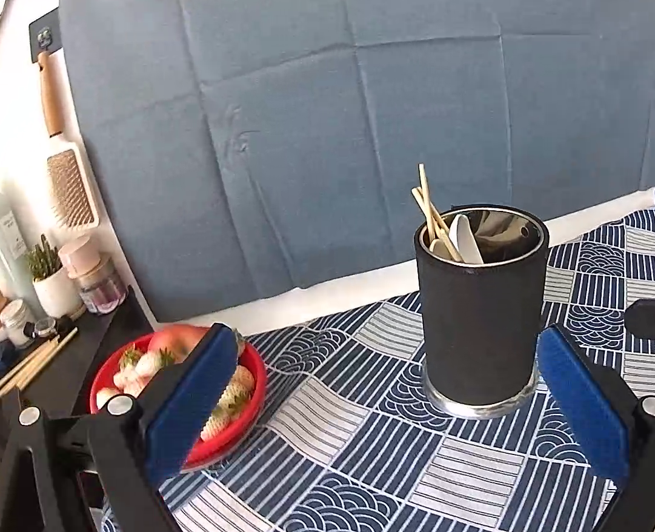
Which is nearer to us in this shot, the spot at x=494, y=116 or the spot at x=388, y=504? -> Going with the spot at x=388, y=504.
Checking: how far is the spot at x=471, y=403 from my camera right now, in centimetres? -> Roughly 30.4 centimetres from the viewpoint.
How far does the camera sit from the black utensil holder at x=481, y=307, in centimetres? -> Estimated at 24.7 centimetres.
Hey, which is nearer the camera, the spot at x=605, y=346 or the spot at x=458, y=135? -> Pretty sure it's the spot at x=605, y=346.
